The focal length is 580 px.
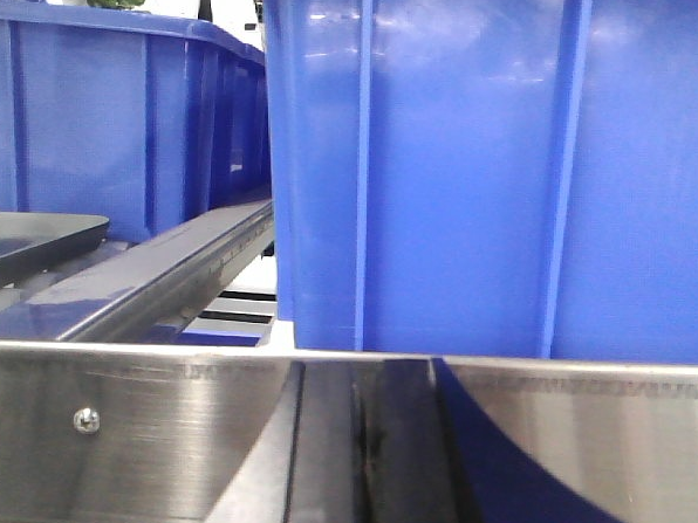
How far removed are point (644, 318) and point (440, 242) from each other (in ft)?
0.267

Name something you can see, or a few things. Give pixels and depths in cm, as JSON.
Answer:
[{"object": "tall blue bin", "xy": [497, 164], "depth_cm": 20.6}, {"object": "steel rail", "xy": [159, 433], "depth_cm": 20.6}]

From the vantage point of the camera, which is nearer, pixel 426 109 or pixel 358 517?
pixel 358 517

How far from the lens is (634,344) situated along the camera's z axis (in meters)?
0.221

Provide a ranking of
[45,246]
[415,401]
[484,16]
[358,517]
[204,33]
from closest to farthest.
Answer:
[358,517]
[415,401]
[484,16]
[45,246]
[204,33]

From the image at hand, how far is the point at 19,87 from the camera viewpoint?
43.3 centimetres

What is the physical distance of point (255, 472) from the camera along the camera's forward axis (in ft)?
0.266

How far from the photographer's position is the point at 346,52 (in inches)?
7.84

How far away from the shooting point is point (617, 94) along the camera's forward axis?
0.643ft

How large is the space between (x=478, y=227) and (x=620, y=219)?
50 millimetres

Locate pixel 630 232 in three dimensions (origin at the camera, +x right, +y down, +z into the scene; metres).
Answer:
(0.102, -0.011, 0.210)

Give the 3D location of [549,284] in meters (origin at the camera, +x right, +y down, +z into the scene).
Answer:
(0.073, 0.008, 0.212)

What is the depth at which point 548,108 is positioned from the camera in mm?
201

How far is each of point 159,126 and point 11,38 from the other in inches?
4.71

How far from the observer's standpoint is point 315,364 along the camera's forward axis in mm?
108

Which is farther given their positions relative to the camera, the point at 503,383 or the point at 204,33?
the point at 204,33

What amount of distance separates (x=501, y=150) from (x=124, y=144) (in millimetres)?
332

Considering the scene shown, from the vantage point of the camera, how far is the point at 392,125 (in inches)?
8.07
